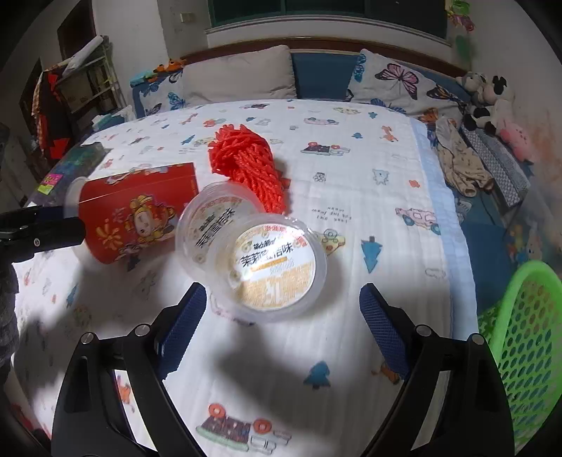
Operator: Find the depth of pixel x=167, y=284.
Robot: 15.3 cm
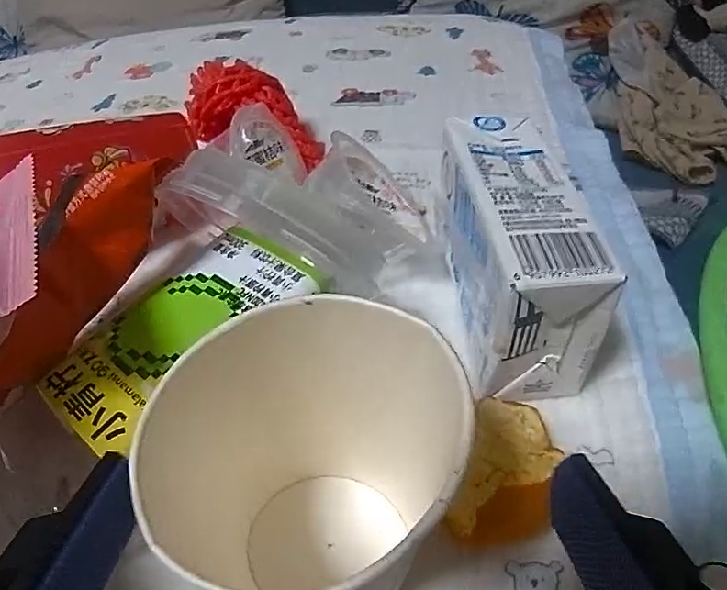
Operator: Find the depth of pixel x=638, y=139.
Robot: 88.4 cm
